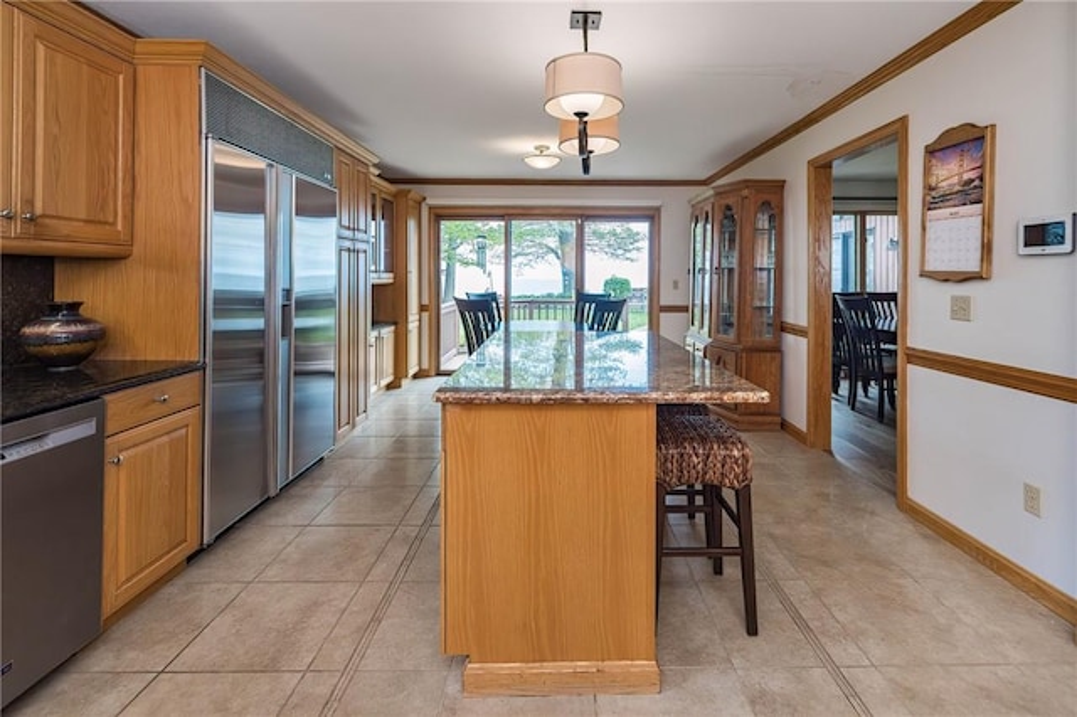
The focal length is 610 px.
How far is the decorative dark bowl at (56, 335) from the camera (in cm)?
222.1
